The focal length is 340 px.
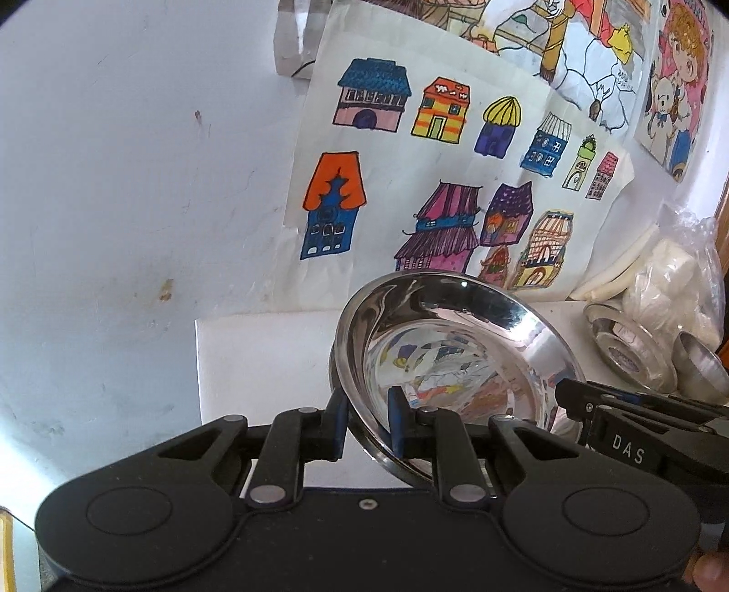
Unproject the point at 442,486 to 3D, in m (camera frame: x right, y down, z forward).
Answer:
(0.015, 0.035, 0.062)

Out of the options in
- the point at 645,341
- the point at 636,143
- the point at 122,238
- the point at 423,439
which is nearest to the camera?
the point at 423,439

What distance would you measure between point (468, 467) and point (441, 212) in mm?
226

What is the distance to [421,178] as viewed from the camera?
234 mm

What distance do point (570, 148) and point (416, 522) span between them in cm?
33.9

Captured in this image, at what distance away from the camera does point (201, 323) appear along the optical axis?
0.226m

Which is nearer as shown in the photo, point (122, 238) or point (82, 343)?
point (122, 238)

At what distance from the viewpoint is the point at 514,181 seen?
26.0 cm

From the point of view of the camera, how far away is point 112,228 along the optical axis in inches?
6.79

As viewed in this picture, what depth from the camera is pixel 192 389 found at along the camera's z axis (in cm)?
28.3

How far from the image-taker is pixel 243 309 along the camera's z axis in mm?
250

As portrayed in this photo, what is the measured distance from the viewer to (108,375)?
0.237m

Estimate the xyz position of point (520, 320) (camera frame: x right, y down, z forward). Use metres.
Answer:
(0.111, 0.004, 0.233)

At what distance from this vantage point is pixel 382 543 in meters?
0.047

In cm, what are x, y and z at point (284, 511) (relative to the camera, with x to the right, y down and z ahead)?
(-1.6, 3.7, 5.5)

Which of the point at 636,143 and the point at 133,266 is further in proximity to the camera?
the point at 636,143

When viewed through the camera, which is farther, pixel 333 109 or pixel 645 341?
pixel 645 341

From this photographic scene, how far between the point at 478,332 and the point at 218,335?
0.185m

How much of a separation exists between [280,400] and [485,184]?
0.745 ft

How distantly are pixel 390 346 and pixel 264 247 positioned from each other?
0.110 m

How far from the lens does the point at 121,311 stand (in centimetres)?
21.0

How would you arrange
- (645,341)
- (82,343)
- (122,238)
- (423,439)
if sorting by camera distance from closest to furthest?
(423,439)
(122,238)
(82,343)
(645,341)

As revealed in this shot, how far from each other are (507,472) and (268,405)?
0.520 feet
